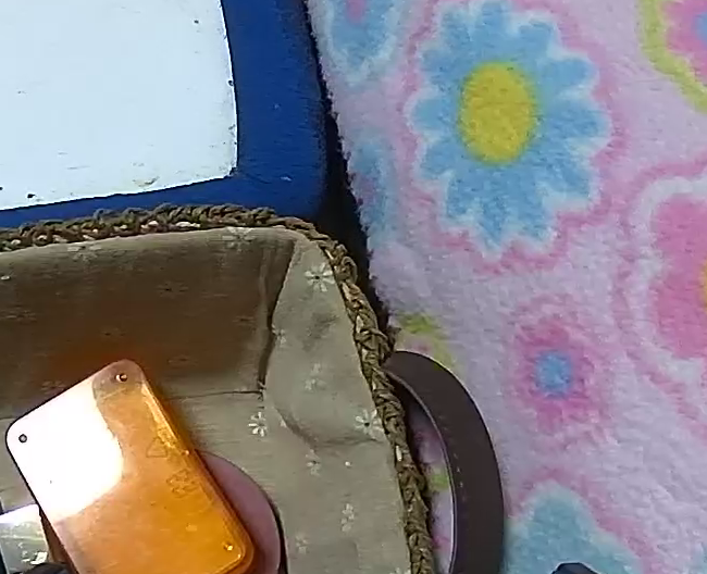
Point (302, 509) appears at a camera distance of 26 cm.
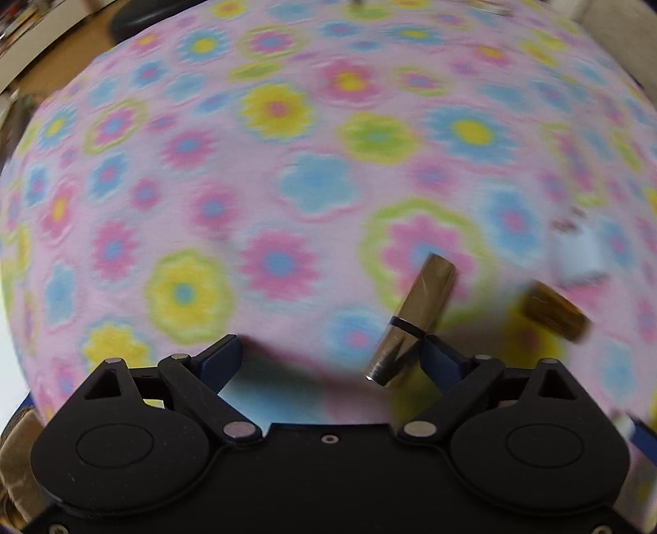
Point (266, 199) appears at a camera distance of 17 cm.
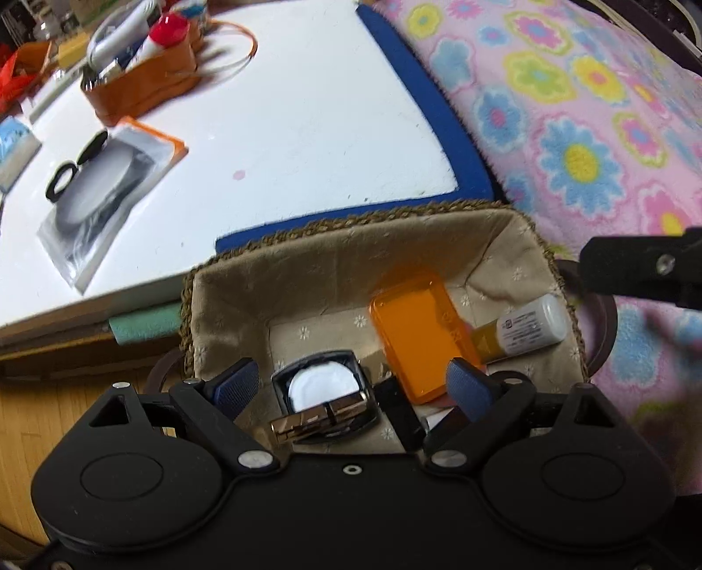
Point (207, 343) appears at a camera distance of 17 cm.
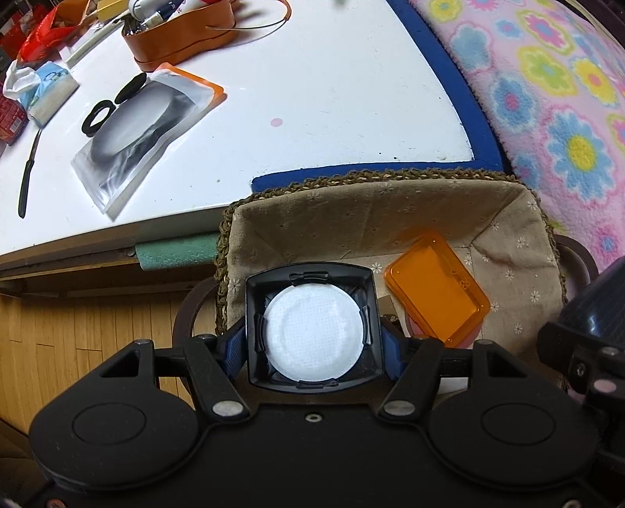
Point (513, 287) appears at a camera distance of 19 cm.
